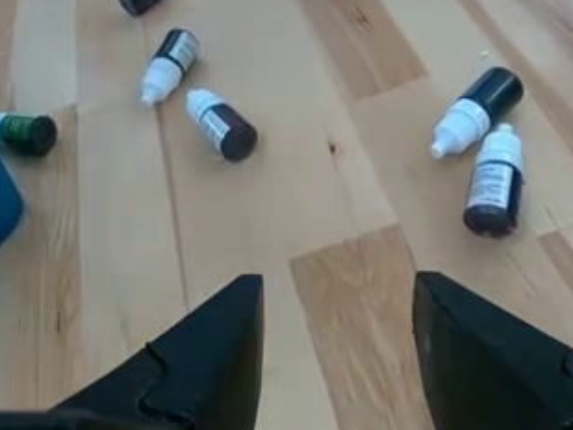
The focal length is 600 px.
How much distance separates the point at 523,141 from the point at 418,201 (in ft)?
0.171

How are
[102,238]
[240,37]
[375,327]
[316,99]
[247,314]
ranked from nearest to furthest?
[247,314], [375,327], [102,238], [316,99], [240,37]

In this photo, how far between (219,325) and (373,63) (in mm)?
238

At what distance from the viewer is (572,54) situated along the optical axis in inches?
10.66

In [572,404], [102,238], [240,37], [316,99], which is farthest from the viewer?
[240,37]

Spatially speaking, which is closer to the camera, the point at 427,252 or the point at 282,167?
the point at 427,252

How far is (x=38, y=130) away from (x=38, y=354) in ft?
0.394

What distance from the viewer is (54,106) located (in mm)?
335

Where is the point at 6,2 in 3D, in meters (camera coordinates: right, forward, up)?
(-0.200, 0.423, 0.152)

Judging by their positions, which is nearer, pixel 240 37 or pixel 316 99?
pixel 316 99

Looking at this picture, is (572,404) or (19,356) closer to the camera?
(572,404)

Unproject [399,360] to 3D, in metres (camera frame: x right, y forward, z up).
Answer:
(0.038, 0.204, -0.049)

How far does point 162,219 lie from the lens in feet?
0.876

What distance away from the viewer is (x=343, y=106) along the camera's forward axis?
28.3 cm

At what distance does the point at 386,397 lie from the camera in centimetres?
19.8

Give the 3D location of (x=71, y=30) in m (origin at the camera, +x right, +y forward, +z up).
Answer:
(-0.138, 0.381, 0.118)

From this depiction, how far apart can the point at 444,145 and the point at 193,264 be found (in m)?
0.113

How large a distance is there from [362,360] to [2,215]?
0.581 feet

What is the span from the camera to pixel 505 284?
0.212 m

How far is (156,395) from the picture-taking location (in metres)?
0.063

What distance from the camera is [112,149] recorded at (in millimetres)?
302

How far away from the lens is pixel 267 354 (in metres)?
0.217

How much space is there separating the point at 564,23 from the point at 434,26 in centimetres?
6.1
